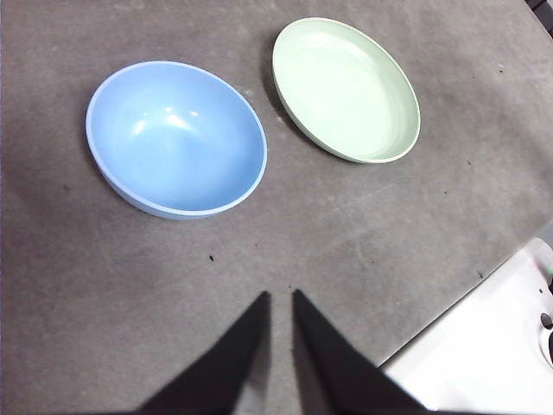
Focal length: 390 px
How far is the spot at pixel column 406, row 275 from where the picture was taken, in centimetres? Reply in plain English.

Depth: 41.4 cm.

How much more remote from the camera is the spot at pixel column 397, row 323 than the spot at pixel column 35, row 291, in centimetres? Reply in plain English.

That's about 11.7 cm.

Of the two, the spot at pixel column 346, row 361 and the spot at pixel column 537, row 217, which one is farther back? Reply in plain English.

The spot at pixel column 537, row 217, I'd say.

Determine whether the spot at pixel column 501, row 361 is located at a distance greater than 75 cm from the camera. Answer yes or no.

no

Depth of the spot at pixel column 225, row 76 from the viewer, in centimetres? Reply in plain English.

About 41.4 cm.

